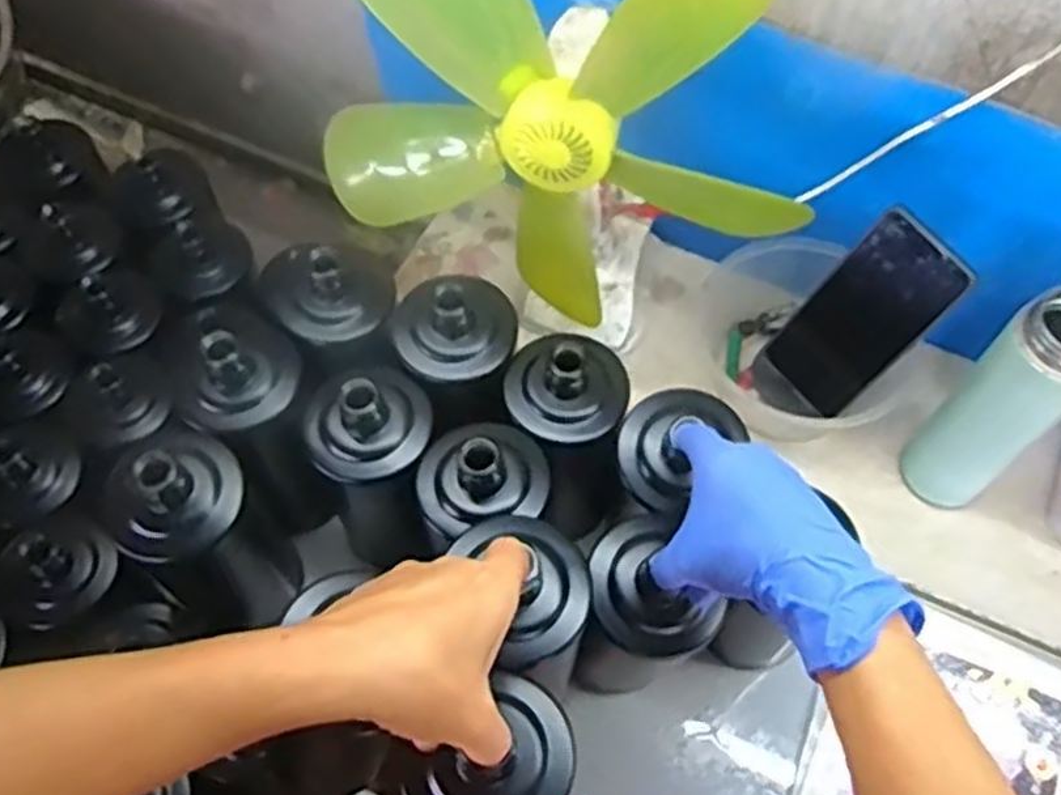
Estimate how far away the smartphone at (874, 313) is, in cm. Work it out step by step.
Edges: (937, 239), (782, 409)
True size across the line of sight ~ 16.3 cm
Apparent size = sqrt((937 - 782)**2 + (409 - 239)**2) = 230 px
Focal length ~ 910 px
Distance from the camera = focal length * true size / apparent size = 910 * 16.3 / 230 = 64.5 cm
